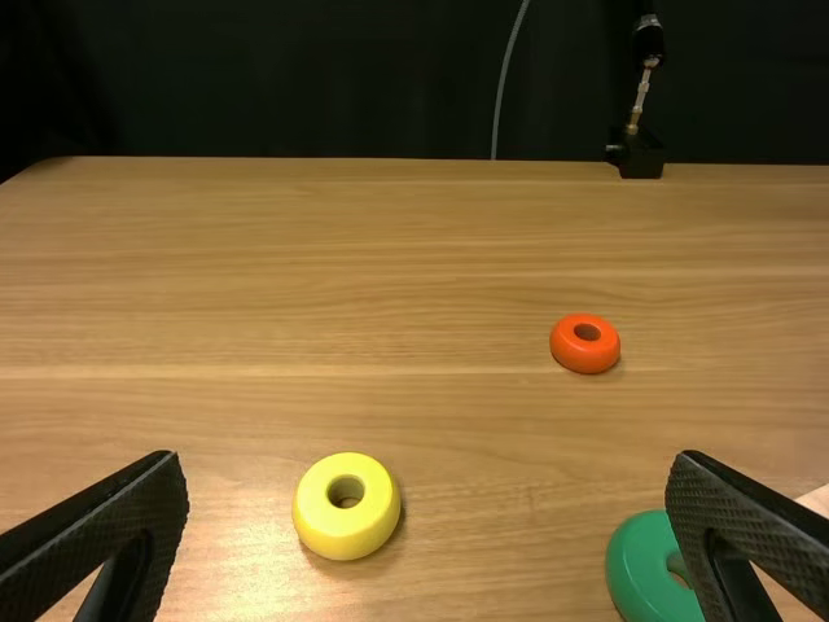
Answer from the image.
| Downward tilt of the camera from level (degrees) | 38° |
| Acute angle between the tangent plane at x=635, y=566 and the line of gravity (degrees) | 79° |
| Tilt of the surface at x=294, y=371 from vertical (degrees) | 90° |
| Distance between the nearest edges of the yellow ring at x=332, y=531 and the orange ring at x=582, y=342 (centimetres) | 13.8 centimetres |
